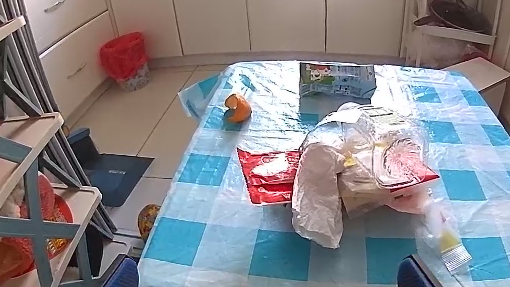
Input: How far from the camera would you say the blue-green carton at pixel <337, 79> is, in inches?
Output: Approximately 19.2 in.
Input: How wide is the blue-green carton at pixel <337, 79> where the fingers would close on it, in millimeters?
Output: It's about 54 mm across.
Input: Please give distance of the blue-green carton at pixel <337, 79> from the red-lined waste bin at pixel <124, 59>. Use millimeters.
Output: I get 1259 mm.
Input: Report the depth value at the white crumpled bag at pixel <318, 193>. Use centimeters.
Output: Close to 31.3 cm.
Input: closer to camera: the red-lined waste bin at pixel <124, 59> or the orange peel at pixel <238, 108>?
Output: The nearer one is the orange peel.
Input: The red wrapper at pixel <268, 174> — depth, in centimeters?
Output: It's about 31.5 cm away.
